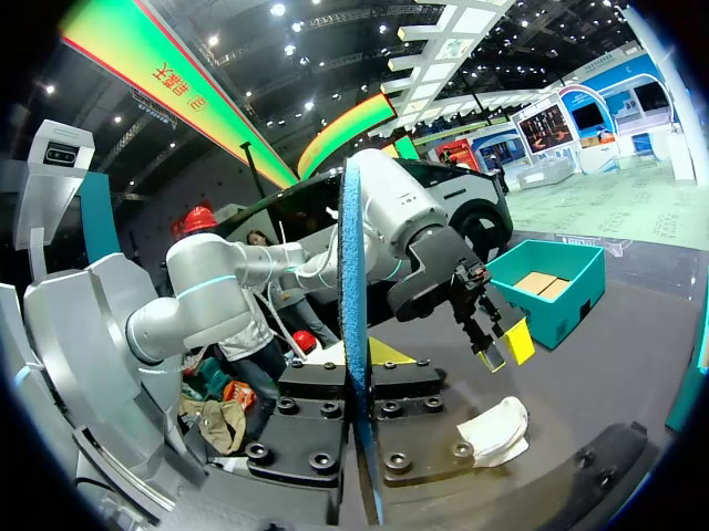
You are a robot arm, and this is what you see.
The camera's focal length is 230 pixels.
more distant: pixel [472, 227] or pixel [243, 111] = pixel [243, 111]
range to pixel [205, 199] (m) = 5.79
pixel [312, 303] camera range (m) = 2.74
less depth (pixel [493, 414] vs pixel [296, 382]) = pixel [296, 382]
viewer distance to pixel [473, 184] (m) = 2.73
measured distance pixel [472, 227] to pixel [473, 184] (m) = 0.57
